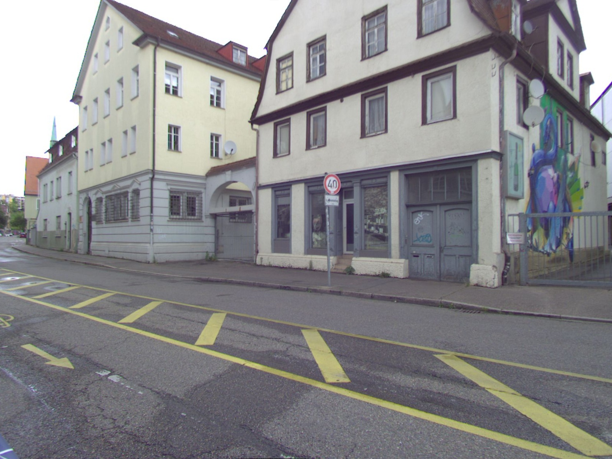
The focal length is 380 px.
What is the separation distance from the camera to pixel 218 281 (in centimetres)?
1276

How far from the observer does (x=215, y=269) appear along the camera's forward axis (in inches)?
635

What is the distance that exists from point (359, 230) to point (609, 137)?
17615mm

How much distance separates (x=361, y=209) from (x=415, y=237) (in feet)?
7.19

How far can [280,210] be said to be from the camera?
1684 centimetres

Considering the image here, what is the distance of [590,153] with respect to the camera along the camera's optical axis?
19.4 m

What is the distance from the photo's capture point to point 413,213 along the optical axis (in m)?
12.7

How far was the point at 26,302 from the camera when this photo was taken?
25.6 feet

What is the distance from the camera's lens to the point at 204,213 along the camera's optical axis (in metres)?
20.7

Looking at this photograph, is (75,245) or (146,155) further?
(75,245)

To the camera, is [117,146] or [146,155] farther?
[117,146]

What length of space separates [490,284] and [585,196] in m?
11.0

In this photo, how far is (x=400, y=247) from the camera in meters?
12.8

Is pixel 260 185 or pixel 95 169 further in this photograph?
pixel 95 169

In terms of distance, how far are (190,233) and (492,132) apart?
582 inches

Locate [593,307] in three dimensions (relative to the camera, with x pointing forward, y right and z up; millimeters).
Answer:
(8219, 5799, -1534)

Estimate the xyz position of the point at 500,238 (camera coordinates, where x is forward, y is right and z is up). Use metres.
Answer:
(11.16, 5.44, -0.26)

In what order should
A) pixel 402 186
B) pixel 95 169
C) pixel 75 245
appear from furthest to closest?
pixel 75 245 > pixel 95 169 > pixel 402 186

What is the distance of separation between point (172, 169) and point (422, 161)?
12.6 meters

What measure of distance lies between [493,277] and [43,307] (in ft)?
35.7

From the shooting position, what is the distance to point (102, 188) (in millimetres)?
22997

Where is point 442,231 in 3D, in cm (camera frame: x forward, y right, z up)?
(1206, 415, -8)

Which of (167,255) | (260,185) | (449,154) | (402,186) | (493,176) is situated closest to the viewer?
(493,176)
